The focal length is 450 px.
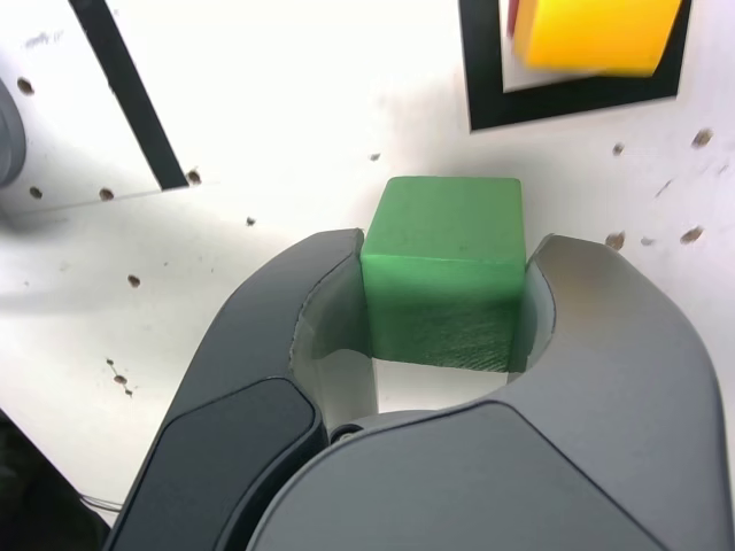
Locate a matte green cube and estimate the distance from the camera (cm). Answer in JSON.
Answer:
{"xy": [443, 274], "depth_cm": 10.3}

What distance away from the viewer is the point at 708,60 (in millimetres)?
204

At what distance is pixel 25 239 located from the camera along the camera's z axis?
0.316 meters

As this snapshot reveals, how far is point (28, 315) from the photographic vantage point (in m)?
0.359

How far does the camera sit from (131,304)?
1.106 ft

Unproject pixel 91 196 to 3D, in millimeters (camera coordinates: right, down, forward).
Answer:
(-177, -52, 289)

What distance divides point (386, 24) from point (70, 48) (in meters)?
0.170

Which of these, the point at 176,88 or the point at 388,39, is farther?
the point at 176,88

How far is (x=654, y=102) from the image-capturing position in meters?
0.216

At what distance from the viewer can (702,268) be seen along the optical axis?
0.848ft

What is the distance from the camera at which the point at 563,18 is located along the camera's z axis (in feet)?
0.442

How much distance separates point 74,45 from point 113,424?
1.113ft

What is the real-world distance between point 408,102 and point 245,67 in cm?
8.7

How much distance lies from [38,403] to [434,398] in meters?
0.378

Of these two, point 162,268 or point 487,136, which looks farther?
point 162,268

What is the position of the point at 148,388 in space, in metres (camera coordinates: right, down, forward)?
(-0.189, 0.098, 0.390)

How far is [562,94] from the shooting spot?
0.219 metres

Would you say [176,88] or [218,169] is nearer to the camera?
[176,88]
